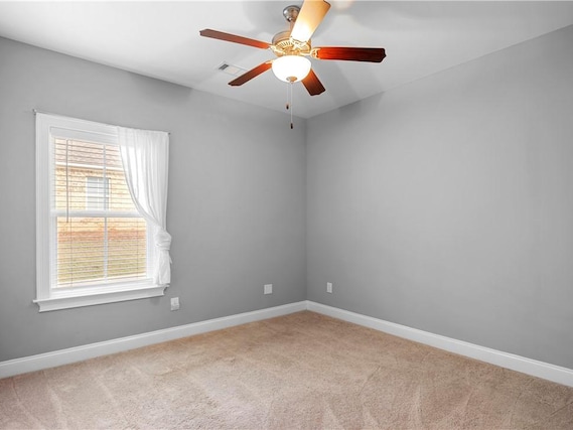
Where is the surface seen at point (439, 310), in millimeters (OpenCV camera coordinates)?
(1476, 923, 3528)

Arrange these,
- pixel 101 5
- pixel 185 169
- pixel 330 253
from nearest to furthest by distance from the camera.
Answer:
pixel 101 5
pixel 185 169
pixel 330 253

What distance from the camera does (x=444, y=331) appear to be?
348 centimetres

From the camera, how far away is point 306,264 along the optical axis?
496 cm

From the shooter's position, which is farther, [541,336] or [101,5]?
[541,336]

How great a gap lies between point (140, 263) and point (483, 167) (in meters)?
3.33

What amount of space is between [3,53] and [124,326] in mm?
2484

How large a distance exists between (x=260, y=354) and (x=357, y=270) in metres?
1.59

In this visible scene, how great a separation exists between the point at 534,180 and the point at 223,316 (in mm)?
3283

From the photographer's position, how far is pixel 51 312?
3028mm

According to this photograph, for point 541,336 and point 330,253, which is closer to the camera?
point 541,336

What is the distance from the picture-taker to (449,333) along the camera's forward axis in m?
3.45

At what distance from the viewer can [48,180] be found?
3.02m

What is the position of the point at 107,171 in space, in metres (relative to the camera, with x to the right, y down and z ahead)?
(-1.66, -0.40, 3.36)

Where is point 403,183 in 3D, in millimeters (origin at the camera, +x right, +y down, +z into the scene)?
(1228, -329, 3844)

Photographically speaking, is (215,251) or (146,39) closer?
(146,39)

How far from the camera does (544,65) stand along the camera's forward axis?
2881 millimetres

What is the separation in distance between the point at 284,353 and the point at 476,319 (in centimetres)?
175

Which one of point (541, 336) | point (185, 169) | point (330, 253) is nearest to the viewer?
point (541, 336)

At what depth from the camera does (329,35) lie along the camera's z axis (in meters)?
2.80

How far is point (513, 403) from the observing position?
8.14 ft

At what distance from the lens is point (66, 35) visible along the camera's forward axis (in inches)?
111

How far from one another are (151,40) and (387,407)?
322cm
